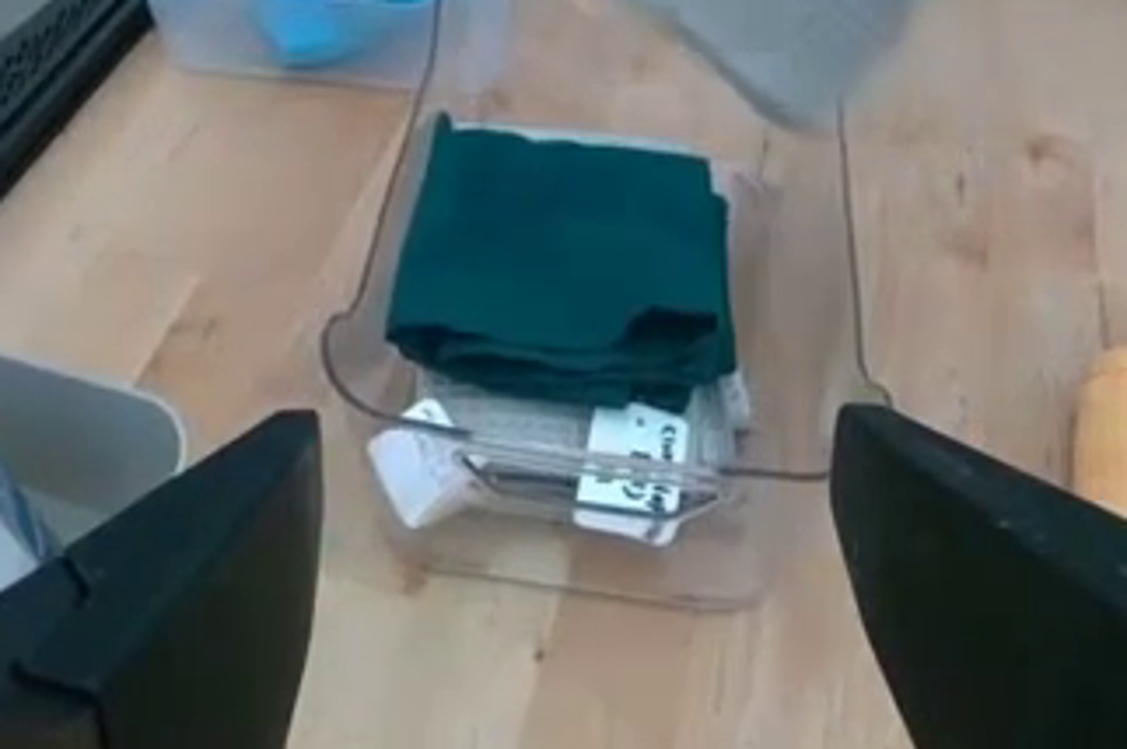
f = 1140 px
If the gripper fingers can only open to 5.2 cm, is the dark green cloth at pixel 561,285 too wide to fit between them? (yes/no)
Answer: Yes.
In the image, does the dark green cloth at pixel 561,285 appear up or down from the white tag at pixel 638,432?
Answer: up
